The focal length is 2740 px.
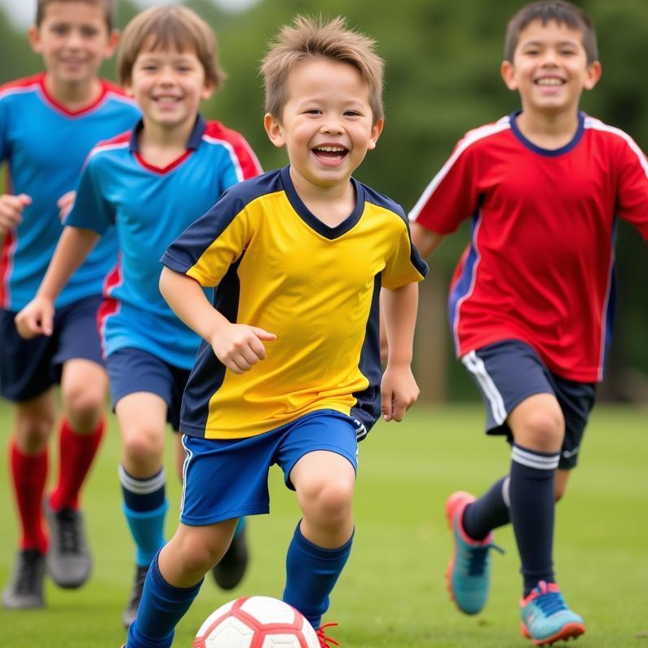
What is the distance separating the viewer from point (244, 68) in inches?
2705

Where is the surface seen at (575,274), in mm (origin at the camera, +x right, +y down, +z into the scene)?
(1036, -205, 11307)

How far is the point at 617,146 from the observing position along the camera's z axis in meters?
11.3

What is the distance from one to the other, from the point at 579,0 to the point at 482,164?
5512 centimetres

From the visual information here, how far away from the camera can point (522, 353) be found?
11.0 meters

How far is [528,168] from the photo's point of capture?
11293 mm

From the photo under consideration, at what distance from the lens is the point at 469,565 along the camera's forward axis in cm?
1198

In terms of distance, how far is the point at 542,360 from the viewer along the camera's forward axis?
443 inches

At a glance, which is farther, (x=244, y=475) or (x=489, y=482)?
(x=489, y=482)

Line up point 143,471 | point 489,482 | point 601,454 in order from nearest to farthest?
point 143,471, point 489,482, point 601,454

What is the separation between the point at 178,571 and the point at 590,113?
5531 centimetres

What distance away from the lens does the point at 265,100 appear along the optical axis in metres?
8.78

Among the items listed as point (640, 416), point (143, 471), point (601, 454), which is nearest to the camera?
point (143, 471)

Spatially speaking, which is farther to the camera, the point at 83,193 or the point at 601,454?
the point at 601,454

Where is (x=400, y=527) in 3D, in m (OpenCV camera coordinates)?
(0.58, 1.53, 20.64)

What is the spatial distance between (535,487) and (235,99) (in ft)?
193

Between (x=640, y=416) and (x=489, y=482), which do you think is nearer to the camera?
(x=489, y=482)

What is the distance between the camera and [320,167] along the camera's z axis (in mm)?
8243

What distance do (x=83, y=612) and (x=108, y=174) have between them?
9.86ft

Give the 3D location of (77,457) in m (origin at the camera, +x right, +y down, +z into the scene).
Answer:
(-1.19, 0.65, 13.29)

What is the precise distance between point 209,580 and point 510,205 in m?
6.32

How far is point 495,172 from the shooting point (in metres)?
11.4

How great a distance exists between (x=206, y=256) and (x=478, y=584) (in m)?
4.21
